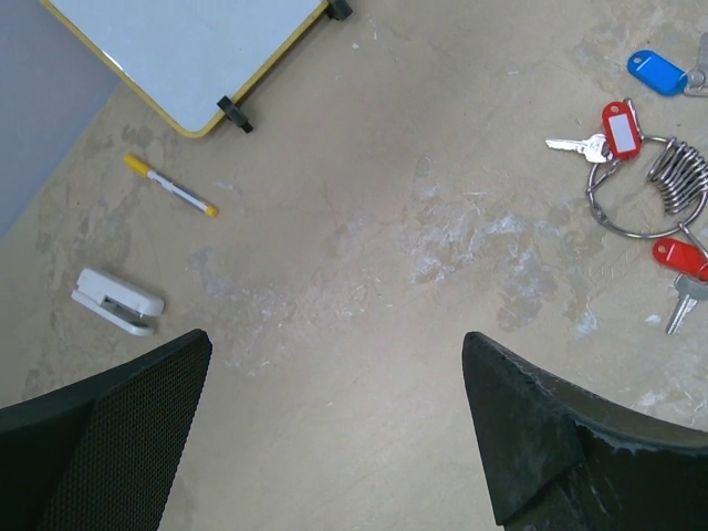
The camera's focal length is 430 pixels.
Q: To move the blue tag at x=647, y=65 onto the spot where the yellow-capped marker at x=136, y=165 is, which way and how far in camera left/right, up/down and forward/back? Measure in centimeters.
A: 48.6 to the left, 4.9 down, 13.3 forward
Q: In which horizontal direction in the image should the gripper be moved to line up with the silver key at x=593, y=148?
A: right
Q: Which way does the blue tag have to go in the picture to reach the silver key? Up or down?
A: down
